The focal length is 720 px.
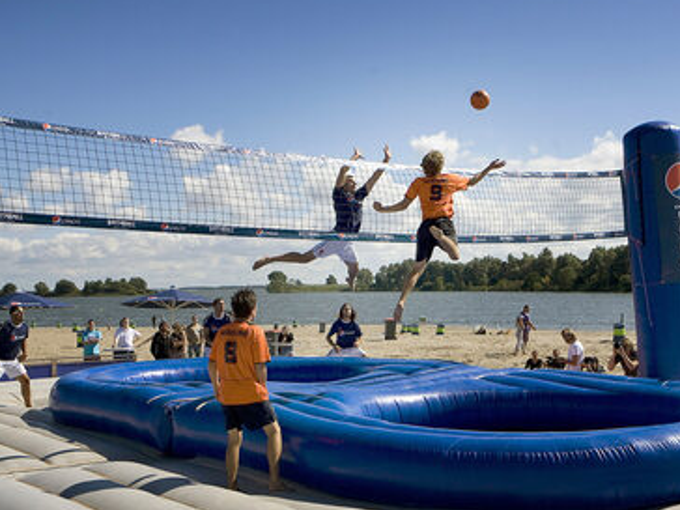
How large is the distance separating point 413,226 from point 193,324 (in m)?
6.78

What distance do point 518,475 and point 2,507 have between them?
275 cm

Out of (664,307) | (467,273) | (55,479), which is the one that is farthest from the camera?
(467,273)

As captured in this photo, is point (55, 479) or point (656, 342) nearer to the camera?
point (55, 479)

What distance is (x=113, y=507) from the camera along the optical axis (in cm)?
388

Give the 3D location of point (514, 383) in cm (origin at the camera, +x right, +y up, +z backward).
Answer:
(161, -119, -653)

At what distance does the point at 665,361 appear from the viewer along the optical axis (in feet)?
23.2

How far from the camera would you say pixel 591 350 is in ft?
70.5

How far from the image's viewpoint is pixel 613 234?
30.9 ft

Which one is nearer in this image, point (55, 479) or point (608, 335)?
point (55, 479)

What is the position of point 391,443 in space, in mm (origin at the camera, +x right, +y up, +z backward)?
(294, -1074, -4044)

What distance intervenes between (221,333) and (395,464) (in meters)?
1.34

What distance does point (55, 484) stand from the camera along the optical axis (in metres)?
4.41

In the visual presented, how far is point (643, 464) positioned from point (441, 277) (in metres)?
7.65

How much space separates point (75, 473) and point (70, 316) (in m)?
78.8

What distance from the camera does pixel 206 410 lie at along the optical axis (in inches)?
206

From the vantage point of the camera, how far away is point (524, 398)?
6.36 meters

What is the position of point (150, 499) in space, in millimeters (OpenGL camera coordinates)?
(-1037, -1343, -3942)

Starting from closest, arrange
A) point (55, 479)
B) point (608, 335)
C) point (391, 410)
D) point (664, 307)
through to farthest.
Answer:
point (55, 479) → point (391, 410) → point (664, 307) → point (608, 335)

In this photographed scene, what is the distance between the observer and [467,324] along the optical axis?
43.7 m

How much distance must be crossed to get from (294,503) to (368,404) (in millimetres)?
1755

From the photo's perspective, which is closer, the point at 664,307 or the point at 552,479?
the point at 552,479

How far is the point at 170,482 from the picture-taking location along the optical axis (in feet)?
14.4
